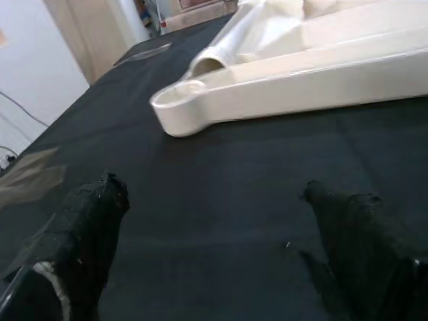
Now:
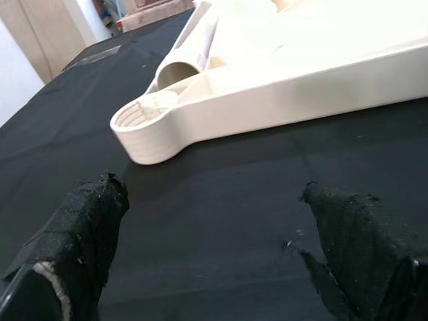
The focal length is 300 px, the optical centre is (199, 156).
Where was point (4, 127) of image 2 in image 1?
[66, 112]
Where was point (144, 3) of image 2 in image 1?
[188, 5]
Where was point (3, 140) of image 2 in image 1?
[68, 123]
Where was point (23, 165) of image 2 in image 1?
[90, 144]
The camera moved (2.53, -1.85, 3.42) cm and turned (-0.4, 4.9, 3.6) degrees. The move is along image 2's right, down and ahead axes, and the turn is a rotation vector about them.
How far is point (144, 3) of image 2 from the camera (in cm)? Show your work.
Match in image 1: (188, 5)
Lens distortion: small
Corrected for the turn = (188, 5) rotated by (0.4, -4.9, -3.6) degrees = (152, 3)
Shift in x = 152 - 144 = 8 px, too small to triangulate
Depth ~ 111.0 cm
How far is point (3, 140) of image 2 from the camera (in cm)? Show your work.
Match in image 1: (68, 123)
Lens distortion: small
Corrected for the turn = (68, 123) rotated by (0.4, -4.9, -3.6) degrees = (34, 129)
Shift in x = 34 - 3 = 31 px
Pixels from centre = 34 - 199 = -165 px
Depth = (focal length * move right - pixels from centre * move ahead) / shift = (300 * 2.53 - (-165) * 3.42) / 31 = (759 - (-564.3)) / 31 = 1323.3 / 31 = 42.7 cm
